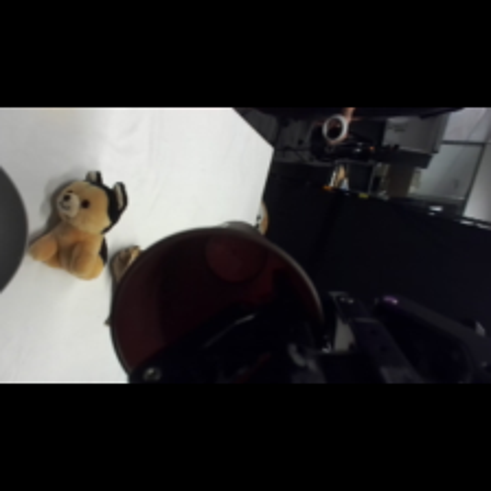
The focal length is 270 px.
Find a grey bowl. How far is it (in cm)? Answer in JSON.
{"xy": [9, 235], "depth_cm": 24.8}
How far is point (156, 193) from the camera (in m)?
0.459
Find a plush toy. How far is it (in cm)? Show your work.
Pixel: (80, 231)
Edge pixels: (60, 269), (102, 182)
Size in pixels = sqrt((102 - 60)**2 + (269 - 182)**2) = 97 px
True size ~ 11.4 cm
Distance from the camera = focal length * true size / size in pixels = 270 * 11.4 / 97 = 31.7 cm
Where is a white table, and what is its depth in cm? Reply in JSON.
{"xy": [187, 165], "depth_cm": 50.9}
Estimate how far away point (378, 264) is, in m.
2.010
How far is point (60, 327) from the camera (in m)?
0.365
